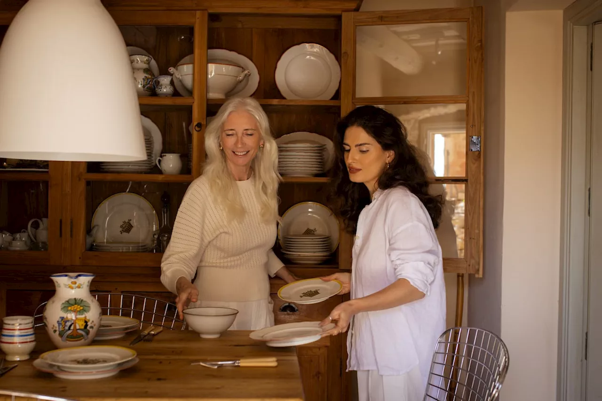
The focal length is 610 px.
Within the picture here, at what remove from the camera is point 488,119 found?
9.00 ft

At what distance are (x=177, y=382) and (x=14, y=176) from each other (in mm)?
1847

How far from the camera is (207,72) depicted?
2.76 m

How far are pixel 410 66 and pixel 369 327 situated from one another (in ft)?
4.35

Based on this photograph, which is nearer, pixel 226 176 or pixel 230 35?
pixel 226 176

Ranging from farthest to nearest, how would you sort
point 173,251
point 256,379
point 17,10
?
point 17,10 > point 173,251 > point 256,379

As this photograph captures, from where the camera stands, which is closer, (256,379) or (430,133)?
(256,379)

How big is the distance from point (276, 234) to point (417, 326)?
0.86 m

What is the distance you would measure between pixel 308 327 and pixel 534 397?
1.32m

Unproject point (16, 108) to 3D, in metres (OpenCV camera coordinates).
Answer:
(-0.57, -0.18, 1.21)

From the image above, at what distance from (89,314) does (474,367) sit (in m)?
1.89

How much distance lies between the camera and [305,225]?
298 centimetres

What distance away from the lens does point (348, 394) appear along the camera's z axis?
267 cm

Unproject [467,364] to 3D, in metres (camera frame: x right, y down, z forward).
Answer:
(0.77, 0.75, 2.80)

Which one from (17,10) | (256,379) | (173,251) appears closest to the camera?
(256,379)

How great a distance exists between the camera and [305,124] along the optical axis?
305 cm

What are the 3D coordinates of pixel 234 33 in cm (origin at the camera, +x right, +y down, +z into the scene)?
(-33, -85, 308)

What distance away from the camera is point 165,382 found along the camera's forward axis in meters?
1.38

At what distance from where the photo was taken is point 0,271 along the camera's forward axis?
2.74 metres

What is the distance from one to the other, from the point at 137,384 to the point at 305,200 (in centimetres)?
173

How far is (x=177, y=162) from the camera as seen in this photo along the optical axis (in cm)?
279

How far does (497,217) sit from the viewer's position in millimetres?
2582
